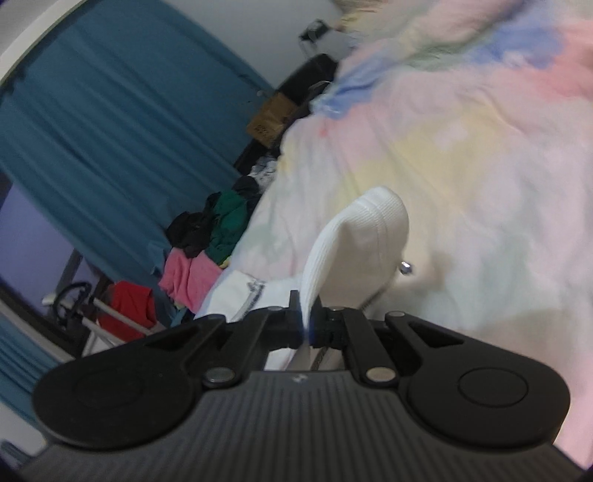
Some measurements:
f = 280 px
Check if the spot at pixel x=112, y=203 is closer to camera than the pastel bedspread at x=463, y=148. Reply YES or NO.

NO

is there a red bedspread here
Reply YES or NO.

NO

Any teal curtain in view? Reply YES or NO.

YES

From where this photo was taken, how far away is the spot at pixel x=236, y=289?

51 centimetres

